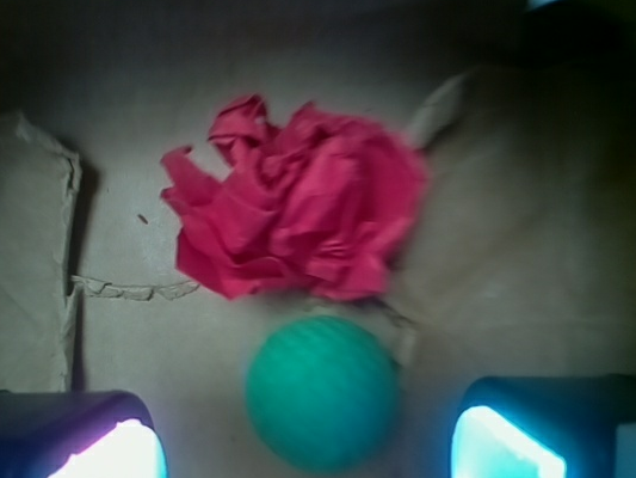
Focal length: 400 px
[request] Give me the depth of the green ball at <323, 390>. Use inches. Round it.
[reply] Around 3 inches.
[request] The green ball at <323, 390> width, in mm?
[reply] Around 36 millimetres, I'd say.
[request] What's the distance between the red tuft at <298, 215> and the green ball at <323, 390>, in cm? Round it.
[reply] About 4 centimetres.
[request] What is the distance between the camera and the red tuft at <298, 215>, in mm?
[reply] 84 millimetres.
